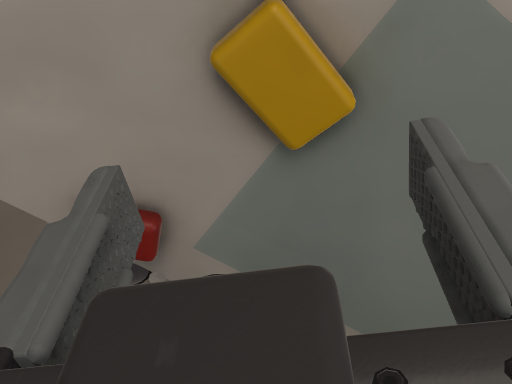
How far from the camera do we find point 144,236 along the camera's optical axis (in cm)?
29.0

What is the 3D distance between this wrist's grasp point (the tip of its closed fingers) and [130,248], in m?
0.051

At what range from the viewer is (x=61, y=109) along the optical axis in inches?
10.28

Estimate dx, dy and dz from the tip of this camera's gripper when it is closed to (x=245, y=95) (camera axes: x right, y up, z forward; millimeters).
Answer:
(-9, 44, 75)

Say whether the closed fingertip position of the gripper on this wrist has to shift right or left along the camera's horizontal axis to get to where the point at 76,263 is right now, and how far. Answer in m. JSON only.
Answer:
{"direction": "left", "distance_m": 0.049}

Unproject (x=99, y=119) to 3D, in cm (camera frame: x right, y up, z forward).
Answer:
(-9.0, 4.1, 26.4)

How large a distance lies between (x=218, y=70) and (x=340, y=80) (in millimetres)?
61

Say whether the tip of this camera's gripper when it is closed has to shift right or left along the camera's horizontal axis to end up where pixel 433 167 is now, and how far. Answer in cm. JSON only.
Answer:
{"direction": "right", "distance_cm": 4.4}

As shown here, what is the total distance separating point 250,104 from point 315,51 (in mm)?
41

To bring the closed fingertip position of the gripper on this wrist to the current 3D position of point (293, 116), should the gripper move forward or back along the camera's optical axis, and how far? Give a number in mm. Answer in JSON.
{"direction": "forward", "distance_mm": 81}

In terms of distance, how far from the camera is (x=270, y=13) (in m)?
0.210

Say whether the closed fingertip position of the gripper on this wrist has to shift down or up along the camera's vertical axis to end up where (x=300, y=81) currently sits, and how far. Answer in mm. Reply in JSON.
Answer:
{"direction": "up", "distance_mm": 50}

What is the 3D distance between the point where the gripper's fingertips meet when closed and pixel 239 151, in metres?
0.119

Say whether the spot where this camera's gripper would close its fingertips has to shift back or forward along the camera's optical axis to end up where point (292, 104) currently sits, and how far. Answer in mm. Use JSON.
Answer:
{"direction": "forward", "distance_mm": 77}

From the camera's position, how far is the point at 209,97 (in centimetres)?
25.5

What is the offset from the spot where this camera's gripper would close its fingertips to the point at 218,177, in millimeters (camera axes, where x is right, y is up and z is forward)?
(-27, 4, 127)

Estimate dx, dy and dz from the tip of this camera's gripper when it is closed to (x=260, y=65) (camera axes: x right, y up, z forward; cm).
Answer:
(-0.1, 5.6, 6.6)

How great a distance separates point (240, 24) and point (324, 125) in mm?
66

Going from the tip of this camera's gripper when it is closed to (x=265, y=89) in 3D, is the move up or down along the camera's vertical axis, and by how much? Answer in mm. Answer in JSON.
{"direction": "up", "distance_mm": 46}

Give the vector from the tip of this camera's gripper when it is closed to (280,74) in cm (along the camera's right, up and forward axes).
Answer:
(0.9, 5.3, 6.8)
